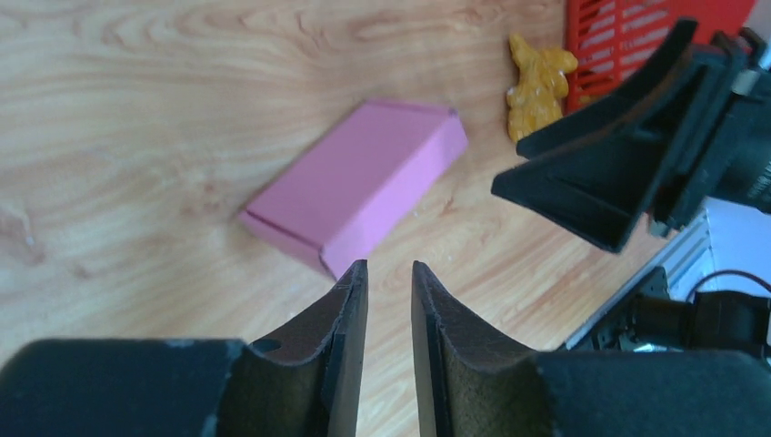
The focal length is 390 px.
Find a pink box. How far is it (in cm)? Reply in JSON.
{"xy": [333, 205], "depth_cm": 21.6}
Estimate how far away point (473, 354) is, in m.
0.07
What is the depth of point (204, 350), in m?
0.03
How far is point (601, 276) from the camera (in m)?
0.49
